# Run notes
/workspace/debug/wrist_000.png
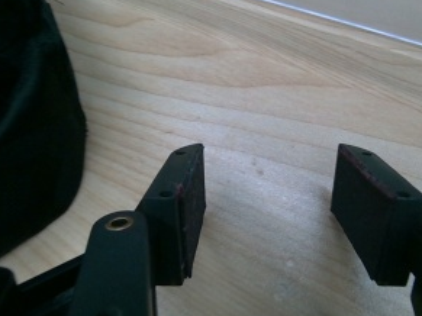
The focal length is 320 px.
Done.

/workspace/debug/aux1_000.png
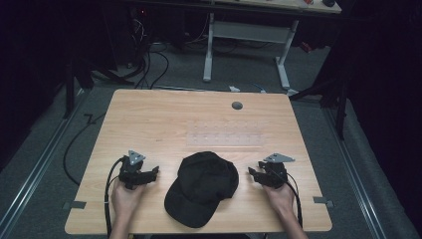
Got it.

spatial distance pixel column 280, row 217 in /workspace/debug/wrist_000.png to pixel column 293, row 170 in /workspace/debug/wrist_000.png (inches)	0.8
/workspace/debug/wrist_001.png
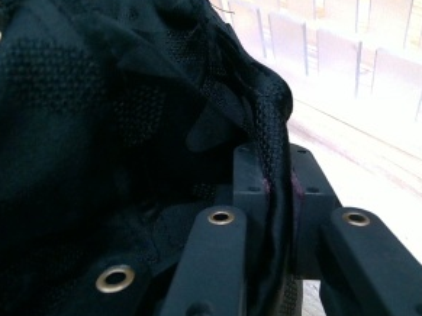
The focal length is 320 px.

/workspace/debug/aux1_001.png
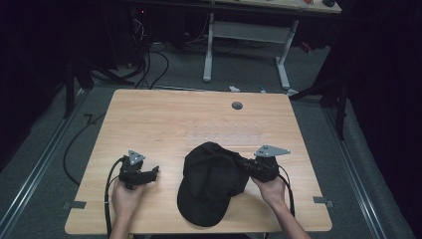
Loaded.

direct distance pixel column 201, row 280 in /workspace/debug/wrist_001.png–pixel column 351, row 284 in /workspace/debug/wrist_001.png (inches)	1.1
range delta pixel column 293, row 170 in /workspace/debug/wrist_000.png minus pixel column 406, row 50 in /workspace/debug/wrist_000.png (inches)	-0.8
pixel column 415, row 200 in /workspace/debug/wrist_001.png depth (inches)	7.0
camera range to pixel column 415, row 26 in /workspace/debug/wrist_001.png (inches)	8.2
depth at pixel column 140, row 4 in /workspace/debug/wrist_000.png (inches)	7.3
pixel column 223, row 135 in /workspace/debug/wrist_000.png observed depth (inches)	5.3
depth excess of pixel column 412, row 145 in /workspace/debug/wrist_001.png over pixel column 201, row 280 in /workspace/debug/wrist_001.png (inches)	5.5
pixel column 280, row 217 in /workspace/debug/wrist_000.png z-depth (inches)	4.5
